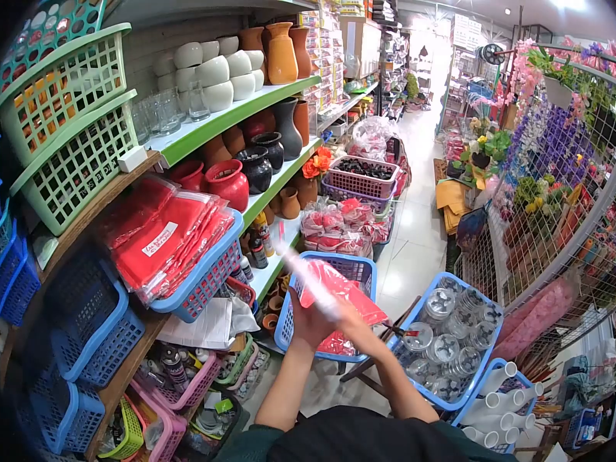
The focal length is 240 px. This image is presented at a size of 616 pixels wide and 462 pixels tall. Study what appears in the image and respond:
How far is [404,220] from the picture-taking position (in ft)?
7.382

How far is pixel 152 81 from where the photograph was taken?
1.951ft

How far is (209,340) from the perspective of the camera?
2.121 feet

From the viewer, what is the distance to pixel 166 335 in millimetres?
629

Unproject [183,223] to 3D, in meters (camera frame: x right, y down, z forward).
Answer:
(-0.275, -0.017, 0.468)

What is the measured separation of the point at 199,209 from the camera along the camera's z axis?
470mm

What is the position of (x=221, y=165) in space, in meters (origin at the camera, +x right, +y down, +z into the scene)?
(-0.288, -0.215, 0.720)

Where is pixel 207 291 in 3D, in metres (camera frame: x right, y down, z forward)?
(-0.241, 0.144, 0.513)

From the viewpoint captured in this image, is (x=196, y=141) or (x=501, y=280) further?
(x=501, y=280)

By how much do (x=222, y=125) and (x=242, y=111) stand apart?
0.082 meters

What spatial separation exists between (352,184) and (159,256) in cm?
115.8

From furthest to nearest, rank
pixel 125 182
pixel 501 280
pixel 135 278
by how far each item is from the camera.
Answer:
pixel 501 280, pixel 135 278, pixel 125 182

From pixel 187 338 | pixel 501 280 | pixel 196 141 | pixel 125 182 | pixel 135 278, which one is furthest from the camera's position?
pixel 501 280

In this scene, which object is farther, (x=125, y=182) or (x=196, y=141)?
(x=196, y=141)

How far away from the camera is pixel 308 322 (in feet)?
1.419

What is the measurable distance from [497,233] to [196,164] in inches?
60.39

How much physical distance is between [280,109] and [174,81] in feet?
1.539

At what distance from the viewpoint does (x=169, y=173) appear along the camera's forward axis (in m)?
0.658

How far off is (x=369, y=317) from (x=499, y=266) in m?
0.973

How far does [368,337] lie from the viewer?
357 mm

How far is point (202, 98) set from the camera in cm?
52.8

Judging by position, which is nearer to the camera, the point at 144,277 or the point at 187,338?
the point at 144,277

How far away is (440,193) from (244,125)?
6.460 ft
